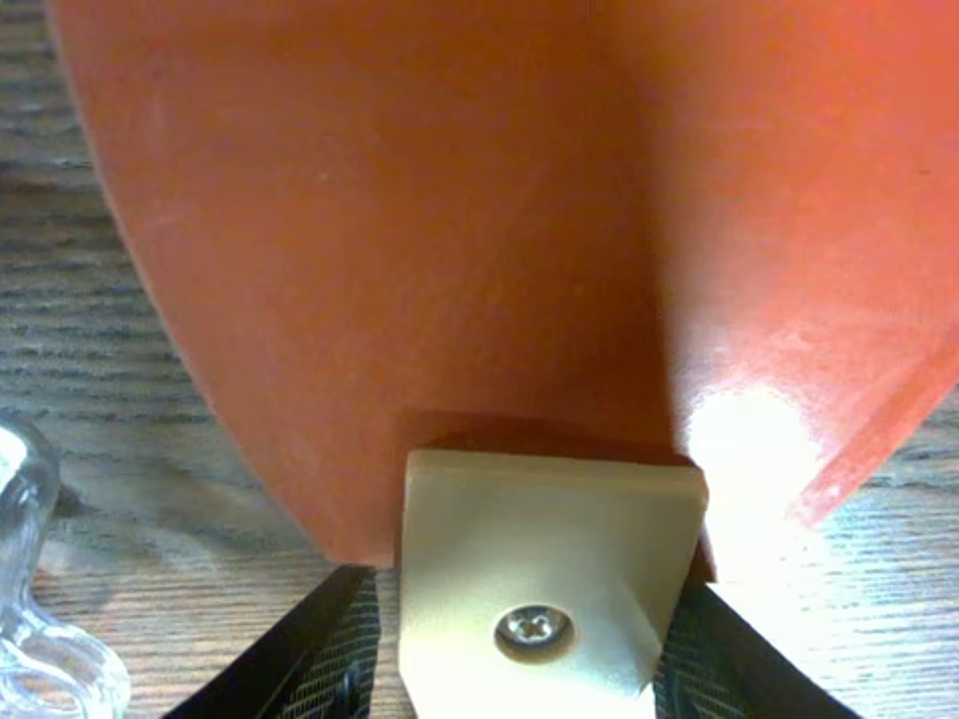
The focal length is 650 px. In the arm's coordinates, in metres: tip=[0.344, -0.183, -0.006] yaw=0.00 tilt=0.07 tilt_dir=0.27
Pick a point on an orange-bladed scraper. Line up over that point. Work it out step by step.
Orange-bladed scraper: pixel (550, 220)
Going straight down, the gripper lands at: (502, 594)
Offset right in the image ~ 0.005 m
Offset up in the image ~ 0.055 m
Image right, in the arm's axes = (cos(yaw), sin(yaw)) = (cos(0.00), sin(0.00)) = (1.000, 0.000)
Image up, in the arm's axes = (-sin(yaw), cos(yaw)) = (0.000, 1.000)
Move = offset right * image right + offset up * image up = 0.005 * (1.000, 0.000) + 0.055 * (0.000, 1.000) = (0.005, 0.055) m
Target = tip + move = (0.344, -0.183) + (0.005, 0.055) = (0.349, -0.128) m
Distance to move = sqrt(0.005**2 + 0.055**2) = 0.055 m
Lined up before the move (within 0.02 m)? 0.055 >= 0.02, so no
